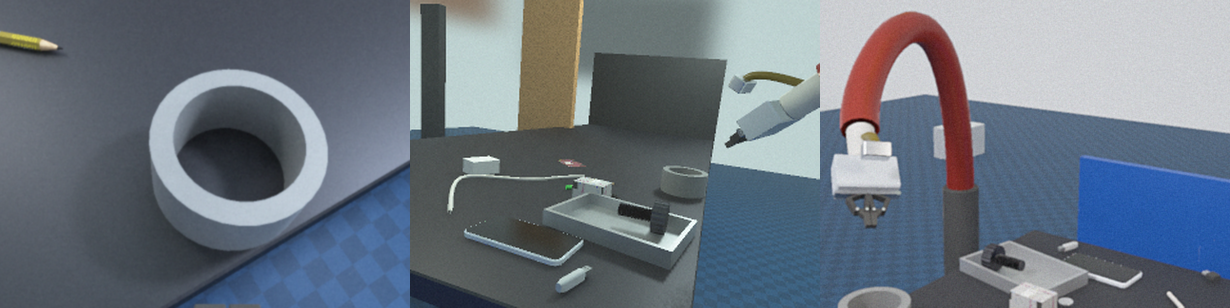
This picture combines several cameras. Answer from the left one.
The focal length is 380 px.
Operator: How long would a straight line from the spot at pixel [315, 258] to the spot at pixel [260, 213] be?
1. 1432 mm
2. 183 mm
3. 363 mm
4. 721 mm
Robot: 4
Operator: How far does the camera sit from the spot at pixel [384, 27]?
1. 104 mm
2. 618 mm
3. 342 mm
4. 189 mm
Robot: 3
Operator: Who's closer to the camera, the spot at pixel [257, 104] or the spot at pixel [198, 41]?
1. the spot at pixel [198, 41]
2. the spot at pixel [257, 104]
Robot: 2
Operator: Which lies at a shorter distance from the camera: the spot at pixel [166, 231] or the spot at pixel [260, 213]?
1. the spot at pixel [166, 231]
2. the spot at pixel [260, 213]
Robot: 2
